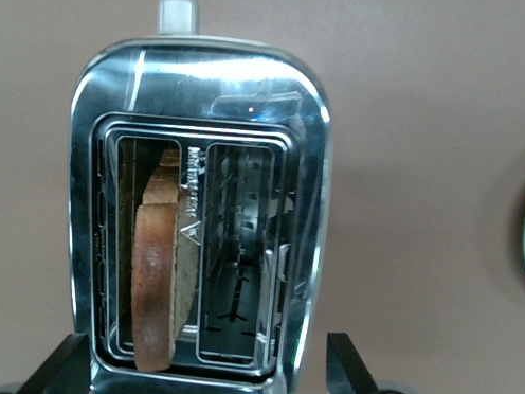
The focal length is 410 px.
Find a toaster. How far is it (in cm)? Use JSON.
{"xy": [237, 109], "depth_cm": 22.1}
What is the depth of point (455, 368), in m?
0.447
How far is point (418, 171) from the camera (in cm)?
40.2
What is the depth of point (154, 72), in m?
0.220
